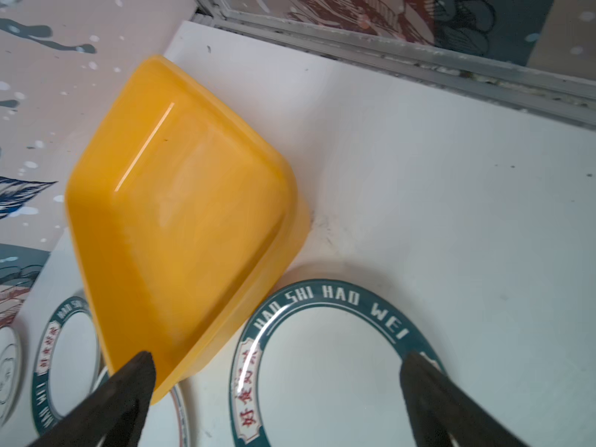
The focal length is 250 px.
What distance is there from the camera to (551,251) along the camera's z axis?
0.582 feet

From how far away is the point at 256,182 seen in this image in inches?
11.25

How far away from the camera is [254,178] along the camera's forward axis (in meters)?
0.287

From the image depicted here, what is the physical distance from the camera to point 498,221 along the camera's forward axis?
0.192 meters

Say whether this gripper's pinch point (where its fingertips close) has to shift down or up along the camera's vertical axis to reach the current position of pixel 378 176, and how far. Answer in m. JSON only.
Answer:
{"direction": "up", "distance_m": 0.089}

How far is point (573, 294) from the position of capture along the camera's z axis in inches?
6.67

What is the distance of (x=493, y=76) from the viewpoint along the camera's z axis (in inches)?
9.97

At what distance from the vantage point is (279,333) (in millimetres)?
234

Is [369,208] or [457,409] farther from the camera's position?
[369,208]

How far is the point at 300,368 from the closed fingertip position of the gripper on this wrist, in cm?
15.0

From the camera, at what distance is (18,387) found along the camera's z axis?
40.9 cm

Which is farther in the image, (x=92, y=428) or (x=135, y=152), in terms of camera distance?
(x=135, y=152)

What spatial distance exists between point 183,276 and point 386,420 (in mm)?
246

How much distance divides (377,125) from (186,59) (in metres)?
0.365

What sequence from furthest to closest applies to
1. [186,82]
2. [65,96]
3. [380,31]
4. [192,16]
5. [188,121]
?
[192,16], [65,96], [188,121], [380,31], [186,82]

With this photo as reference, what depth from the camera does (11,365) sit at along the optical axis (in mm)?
430

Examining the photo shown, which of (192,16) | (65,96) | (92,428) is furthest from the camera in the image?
(192,16)

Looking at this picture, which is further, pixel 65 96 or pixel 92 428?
pixel 65 96

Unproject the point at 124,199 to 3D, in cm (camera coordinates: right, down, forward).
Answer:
(-28.4, -3.7, 38.7)

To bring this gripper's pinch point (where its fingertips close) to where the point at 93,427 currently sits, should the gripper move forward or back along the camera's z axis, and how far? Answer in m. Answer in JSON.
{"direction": "back", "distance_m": 0.034}

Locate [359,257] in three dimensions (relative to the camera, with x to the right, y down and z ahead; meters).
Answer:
(0.053, 0.028, 0.226)

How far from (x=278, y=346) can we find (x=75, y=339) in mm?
356

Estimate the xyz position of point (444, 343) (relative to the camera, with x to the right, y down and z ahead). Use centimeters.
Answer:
(10.3, 8.0, 18.9)

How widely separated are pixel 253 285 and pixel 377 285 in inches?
4.07

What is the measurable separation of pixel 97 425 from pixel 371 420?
19.4 cm

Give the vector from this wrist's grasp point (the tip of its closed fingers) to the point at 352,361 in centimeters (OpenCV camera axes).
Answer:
(5.2, 5.6, 11.6)

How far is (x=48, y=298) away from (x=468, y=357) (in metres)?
0.640
